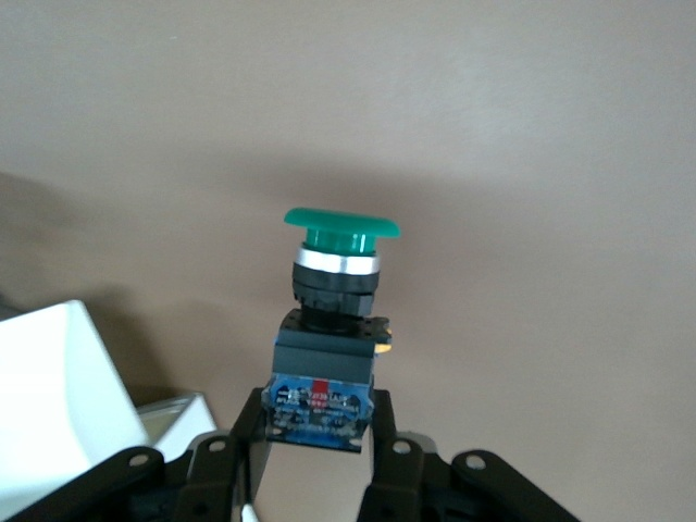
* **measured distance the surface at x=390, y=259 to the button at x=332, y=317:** 0.231 m
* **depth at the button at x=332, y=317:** 0.145 m
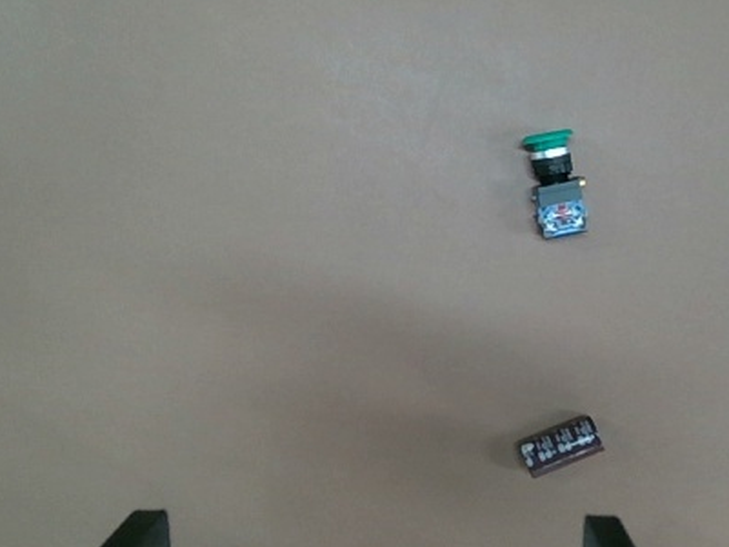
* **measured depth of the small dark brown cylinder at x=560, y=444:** 0.539 m
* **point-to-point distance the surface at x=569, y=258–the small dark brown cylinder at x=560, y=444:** 0.146 m
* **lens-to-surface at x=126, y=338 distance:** 0.589 m
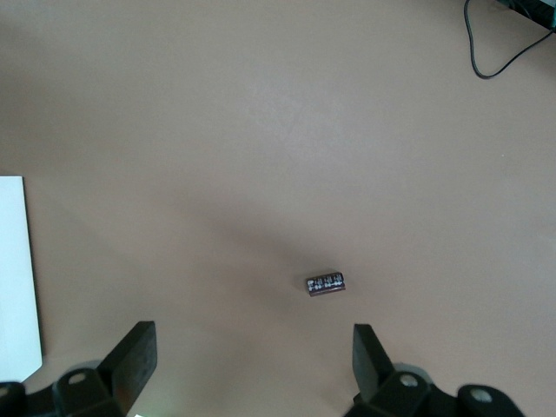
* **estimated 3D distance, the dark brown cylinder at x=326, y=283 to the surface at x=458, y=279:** 0.232 m
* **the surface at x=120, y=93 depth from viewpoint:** 0.557 m
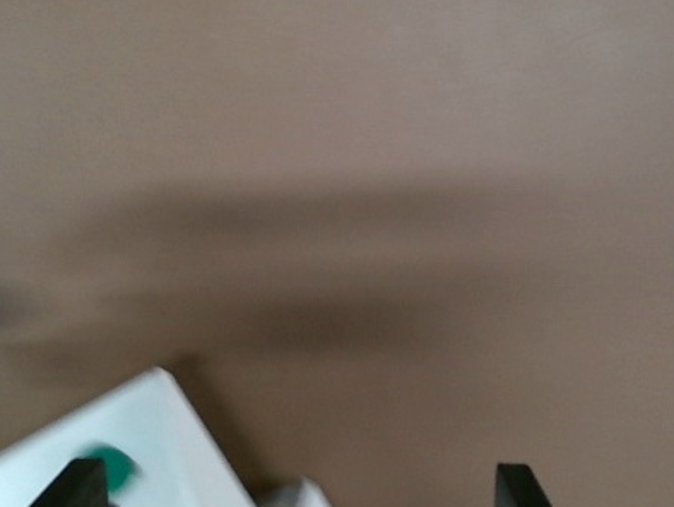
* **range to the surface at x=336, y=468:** 0.511 m
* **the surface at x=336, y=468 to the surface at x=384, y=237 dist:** 0.185 m
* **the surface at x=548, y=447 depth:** 0.485 m
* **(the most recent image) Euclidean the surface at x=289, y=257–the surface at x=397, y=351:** 0.104 m
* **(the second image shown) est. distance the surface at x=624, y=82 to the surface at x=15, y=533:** 0.622 m
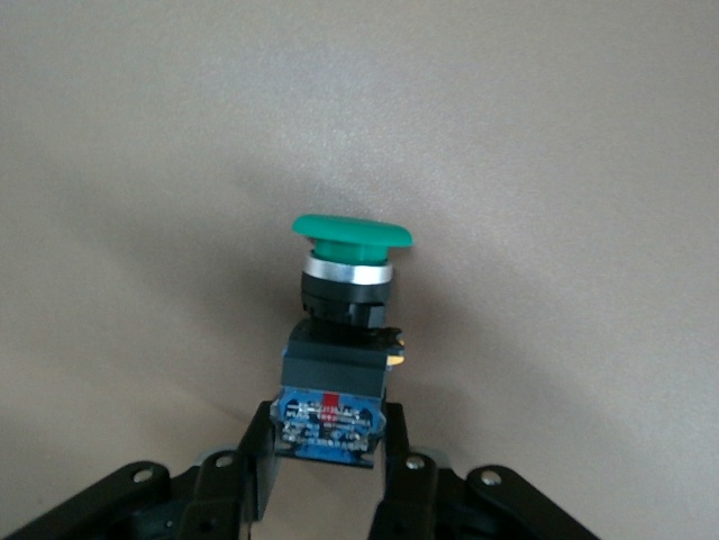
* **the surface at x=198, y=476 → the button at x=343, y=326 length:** 0.059 m
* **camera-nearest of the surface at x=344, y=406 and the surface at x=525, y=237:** the surface at x=344, y=406
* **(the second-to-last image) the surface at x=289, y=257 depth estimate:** 0.481 m
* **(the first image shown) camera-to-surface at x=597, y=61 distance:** 0.309 m
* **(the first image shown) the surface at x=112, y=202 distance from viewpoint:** 0.391 m
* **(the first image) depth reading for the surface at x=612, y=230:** 0.341 m
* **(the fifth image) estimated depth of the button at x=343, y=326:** 0.142 m
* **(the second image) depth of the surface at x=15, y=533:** 0.618 m
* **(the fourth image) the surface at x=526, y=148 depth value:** 0.443 m
